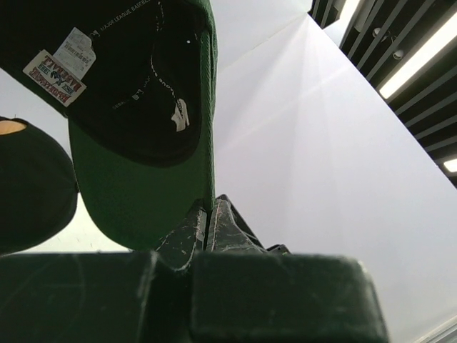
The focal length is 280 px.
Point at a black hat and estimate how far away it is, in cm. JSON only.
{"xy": [38, 189], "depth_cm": 34.1}
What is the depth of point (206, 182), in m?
0.131
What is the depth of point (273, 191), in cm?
90.7
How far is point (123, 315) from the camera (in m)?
0.036
